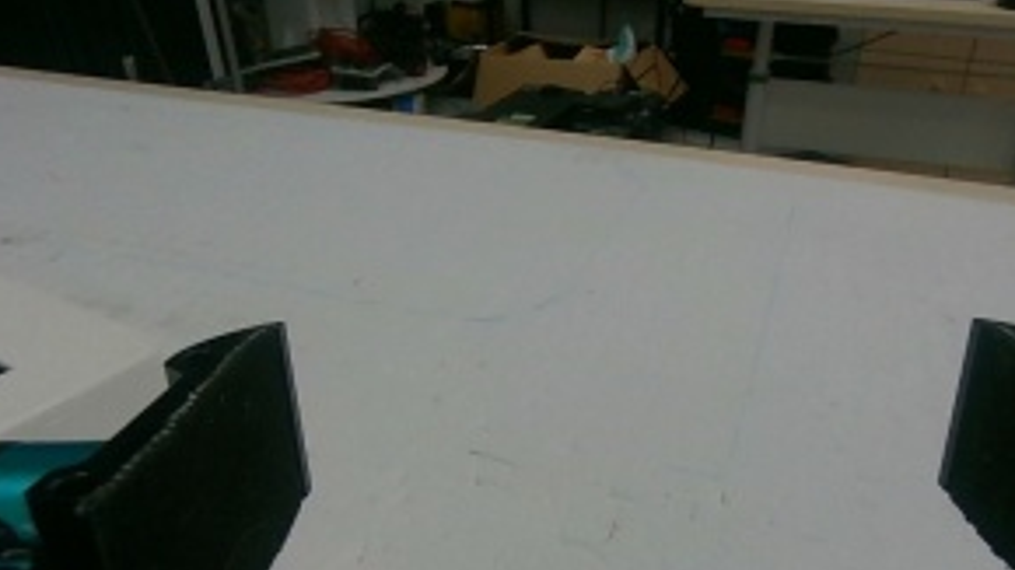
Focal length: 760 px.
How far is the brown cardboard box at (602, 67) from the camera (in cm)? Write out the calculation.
True span: about 63.7 cm
Edges: (480, 72), (669, 65)
Span in the image = sqrt((669 - 480)^2 + (72 - 65)^2) = 189 px
Depth = focal length * true span / span in the image = 760 * 63.7 / 189 = 256.1 cm
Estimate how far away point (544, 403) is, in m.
0.221
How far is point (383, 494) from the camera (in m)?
0.189
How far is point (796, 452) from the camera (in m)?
0.205
